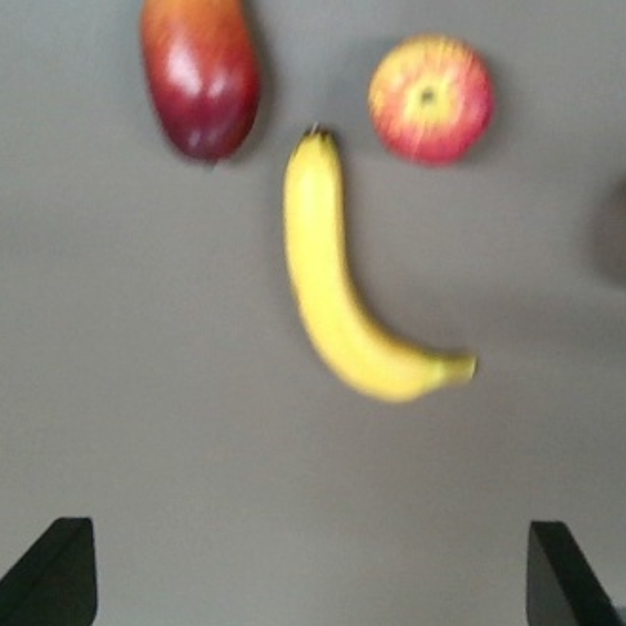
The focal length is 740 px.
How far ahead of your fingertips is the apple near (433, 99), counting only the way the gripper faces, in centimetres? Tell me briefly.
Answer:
About 24.5 cm, forward only.
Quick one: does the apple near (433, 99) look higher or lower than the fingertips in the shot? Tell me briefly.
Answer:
In the shot, the apple near (433, 99) appears higher than the fingertips.
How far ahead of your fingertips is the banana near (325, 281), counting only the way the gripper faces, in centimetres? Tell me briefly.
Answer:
About 30.0 cm, forward only.
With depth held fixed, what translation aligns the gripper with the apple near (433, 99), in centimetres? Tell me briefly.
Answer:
Shift it 5.1 cm to the right and 13.9 cm up.
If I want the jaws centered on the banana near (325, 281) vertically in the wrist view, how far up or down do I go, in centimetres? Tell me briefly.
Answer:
3.6 cm up.
